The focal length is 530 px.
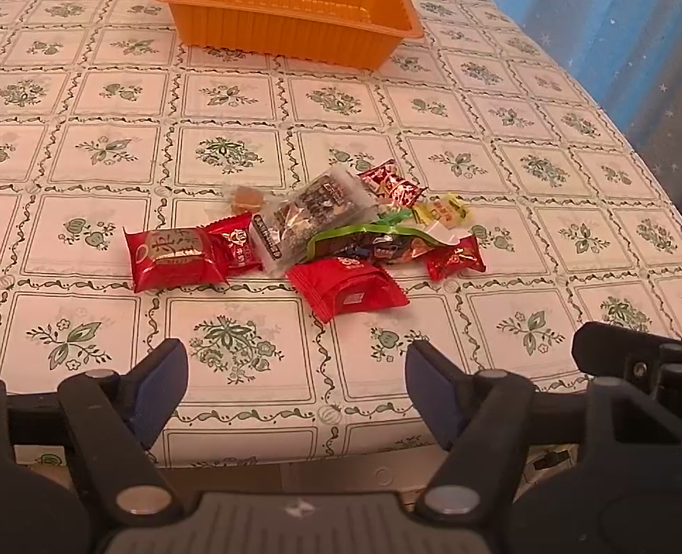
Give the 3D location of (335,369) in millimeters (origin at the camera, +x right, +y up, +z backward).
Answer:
(-3, -55, -312)

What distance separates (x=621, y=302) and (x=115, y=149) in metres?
0.434

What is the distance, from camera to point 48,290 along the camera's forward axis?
0.974ft

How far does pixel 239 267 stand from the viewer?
0.335 meters

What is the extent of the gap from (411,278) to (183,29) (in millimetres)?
340

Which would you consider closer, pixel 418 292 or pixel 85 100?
pixel 418 292

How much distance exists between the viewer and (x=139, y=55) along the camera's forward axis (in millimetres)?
475

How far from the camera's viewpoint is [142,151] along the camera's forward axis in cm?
39.1

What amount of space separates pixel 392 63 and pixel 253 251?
330 mm

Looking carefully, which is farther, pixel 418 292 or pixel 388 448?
pixel 418 292

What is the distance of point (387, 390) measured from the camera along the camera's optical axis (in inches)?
12.11

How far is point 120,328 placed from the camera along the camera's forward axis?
0.295 meters

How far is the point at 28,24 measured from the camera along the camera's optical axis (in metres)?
0.473

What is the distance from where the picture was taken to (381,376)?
31.4 cm

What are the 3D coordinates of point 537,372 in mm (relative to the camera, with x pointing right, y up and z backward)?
(134, -67, -337)

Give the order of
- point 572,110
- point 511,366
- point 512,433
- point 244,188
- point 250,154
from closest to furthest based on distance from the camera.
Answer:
1. point 512,433
2. point 511,366
3. point 244,188
4. point 250,154
5. point 572,110

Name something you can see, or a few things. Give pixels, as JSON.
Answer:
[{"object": "empty orange tray", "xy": [287, 1]}]

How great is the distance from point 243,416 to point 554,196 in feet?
1.143
